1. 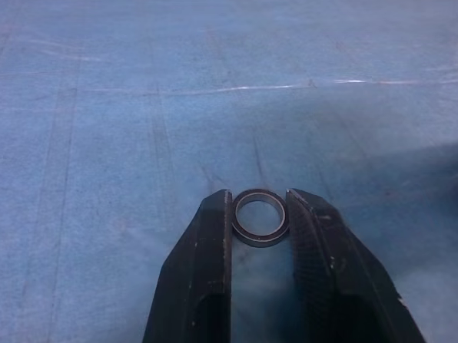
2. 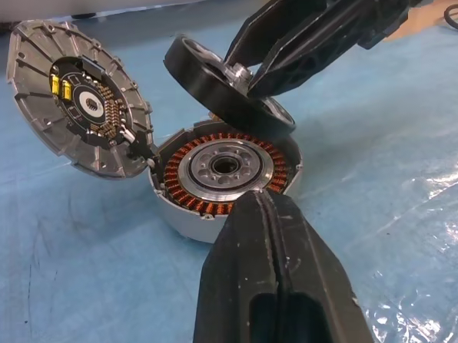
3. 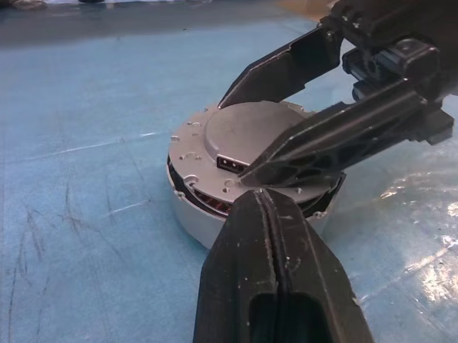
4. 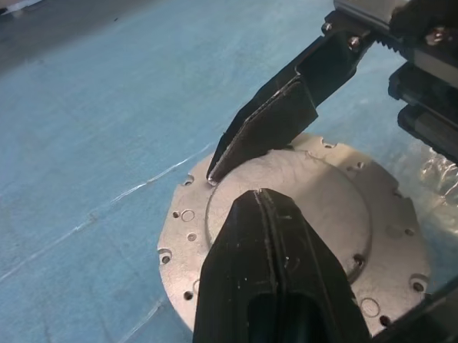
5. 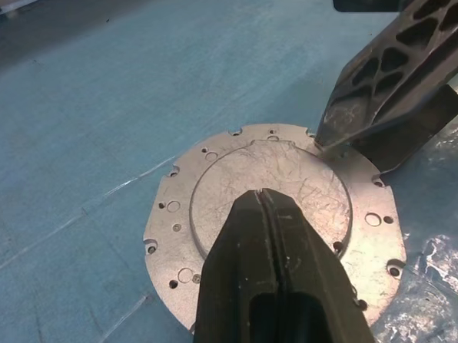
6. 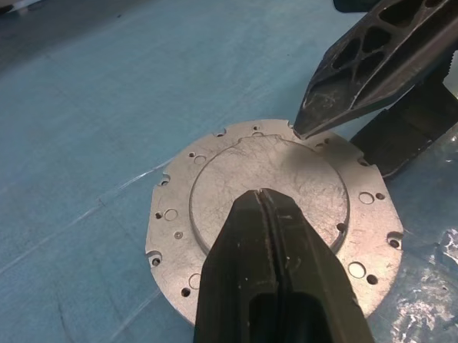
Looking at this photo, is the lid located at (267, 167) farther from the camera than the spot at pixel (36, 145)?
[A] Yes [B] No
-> [B] No
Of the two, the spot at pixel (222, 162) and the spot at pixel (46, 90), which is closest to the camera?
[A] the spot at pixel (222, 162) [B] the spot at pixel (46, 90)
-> [A] the spot at pixel (222, 162)
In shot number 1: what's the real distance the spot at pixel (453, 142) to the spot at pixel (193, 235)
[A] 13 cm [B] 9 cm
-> [A] 13 cm
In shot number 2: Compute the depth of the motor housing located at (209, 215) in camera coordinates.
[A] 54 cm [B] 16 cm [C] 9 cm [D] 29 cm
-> [B] 16 cm
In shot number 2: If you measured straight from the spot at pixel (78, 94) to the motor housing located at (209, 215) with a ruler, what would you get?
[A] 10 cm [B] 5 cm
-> [A] 10 cm
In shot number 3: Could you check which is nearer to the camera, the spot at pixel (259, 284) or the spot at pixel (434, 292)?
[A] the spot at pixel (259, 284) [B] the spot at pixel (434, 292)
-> [A] the spot at pixel (259, 284)
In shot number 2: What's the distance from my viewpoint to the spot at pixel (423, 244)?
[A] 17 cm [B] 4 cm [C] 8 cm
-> [A] 17 cm
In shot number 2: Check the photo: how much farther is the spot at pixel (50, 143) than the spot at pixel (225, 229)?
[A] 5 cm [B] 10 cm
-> [A] 5 cm
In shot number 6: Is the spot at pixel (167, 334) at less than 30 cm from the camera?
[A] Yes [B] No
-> [A] Yes
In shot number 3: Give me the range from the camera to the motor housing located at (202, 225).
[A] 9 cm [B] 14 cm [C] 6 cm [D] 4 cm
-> [B] 14 cm
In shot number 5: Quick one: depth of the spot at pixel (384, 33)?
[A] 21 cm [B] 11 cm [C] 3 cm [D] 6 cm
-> [B] 11 cm
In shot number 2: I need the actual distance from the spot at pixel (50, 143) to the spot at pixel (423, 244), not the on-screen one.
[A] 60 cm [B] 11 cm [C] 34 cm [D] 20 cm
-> [D] 20 cm
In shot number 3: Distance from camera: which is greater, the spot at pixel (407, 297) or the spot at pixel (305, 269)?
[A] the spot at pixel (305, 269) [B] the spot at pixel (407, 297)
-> [B] the spot at pixel (407, 297)
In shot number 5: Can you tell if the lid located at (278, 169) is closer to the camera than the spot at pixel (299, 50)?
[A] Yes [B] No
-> [A] Yes
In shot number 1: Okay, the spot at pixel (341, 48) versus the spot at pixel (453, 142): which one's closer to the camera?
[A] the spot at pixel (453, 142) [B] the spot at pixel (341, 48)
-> [A] the spot at pixel (453, 142)
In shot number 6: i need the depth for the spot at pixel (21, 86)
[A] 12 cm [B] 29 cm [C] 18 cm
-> [B] 29 cm
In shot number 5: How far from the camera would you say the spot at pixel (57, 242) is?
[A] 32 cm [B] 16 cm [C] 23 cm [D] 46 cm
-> [B] 16 cm
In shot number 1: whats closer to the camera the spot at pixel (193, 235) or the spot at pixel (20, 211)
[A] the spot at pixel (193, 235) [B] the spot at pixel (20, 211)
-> [A] the spot at pixel (193, 235)
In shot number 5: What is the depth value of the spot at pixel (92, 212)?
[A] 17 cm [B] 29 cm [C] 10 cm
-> [A] 17 cm
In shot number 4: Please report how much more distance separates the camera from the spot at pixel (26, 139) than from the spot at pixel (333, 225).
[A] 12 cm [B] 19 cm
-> [A] 12 cm
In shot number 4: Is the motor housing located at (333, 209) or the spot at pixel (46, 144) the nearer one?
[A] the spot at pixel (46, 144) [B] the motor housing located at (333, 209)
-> [B] the motor housing located at (333, 209)
